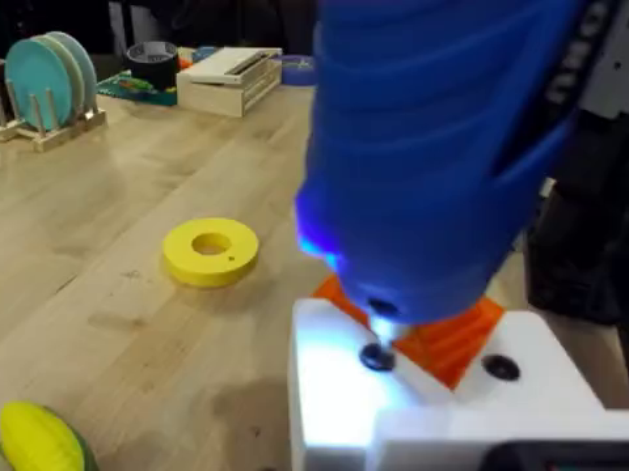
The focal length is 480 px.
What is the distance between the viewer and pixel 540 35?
8.3 centimetres

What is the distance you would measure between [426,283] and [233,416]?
0.795 ft

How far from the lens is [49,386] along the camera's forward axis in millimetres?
319

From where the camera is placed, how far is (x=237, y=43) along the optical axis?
182.7 centimetres

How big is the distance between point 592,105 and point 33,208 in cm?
53.3

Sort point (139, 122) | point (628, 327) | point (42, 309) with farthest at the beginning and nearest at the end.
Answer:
point (139, 122)
point (628, 327)
point (42, 309)

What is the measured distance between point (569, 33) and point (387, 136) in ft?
0.113

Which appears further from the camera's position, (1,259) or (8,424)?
(1,259)

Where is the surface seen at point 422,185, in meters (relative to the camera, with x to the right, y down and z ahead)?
(0.022, -0.010, 0.100)

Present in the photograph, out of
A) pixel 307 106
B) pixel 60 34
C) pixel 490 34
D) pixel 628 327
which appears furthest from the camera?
pixel 307 106

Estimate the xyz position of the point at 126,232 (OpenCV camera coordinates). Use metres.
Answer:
(-0.193, -0.003, 0.476)

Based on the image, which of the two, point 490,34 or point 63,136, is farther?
point 63,136

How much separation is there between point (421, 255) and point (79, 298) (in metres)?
0.364

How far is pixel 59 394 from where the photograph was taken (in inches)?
12.41

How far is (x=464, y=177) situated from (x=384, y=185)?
1.6cm

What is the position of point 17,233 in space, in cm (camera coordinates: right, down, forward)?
(-30.0, -0.2, 45.8)

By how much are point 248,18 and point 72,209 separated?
4.989 feet

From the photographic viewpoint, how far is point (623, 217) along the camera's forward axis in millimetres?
418

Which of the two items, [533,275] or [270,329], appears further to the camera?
[533,275]

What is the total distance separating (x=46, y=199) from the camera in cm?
51.4

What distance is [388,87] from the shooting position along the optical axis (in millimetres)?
92

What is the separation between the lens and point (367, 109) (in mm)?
96

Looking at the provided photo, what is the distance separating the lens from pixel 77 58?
61.4cm
